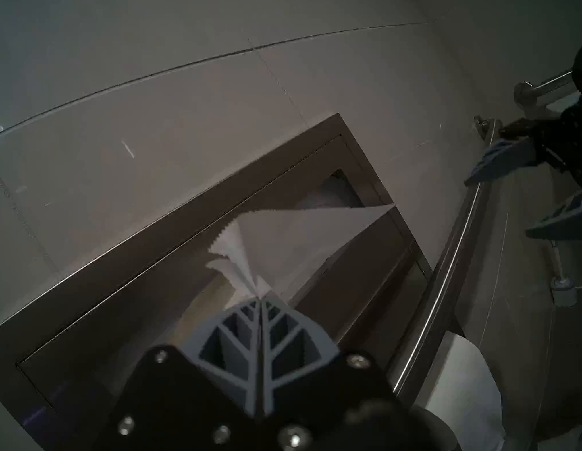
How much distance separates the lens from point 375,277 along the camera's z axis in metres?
0.343

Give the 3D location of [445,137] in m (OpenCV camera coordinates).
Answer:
(0.342, -0.192, 0.607)

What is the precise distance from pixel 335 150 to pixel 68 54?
0.981 ft

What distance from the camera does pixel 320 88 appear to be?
1.239 feet

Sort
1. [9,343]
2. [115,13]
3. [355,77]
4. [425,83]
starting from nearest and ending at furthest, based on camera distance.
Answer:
1. [9,343]
2. [115,13]
3. [355,77]
4. [425,83]

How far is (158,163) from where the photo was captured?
22.1 centimetres

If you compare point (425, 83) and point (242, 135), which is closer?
point (242, 135)

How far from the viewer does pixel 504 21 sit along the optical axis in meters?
0.733

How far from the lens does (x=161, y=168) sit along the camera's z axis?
222mm

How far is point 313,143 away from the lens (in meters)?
0.331

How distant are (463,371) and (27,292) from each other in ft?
1.480

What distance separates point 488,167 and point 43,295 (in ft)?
1.175

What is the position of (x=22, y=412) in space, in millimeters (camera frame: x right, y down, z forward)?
(-164, 119, 121)

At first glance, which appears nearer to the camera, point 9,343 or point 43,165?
point 9,343

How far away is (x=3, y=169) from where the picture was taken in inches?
5.86

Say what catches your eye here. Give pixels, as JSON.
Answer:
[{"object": "bunched paper", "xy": [290, 234]}]

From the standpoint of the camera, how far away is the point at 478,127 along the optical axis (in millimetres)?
782

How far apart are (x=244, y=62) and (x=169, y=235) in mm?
225
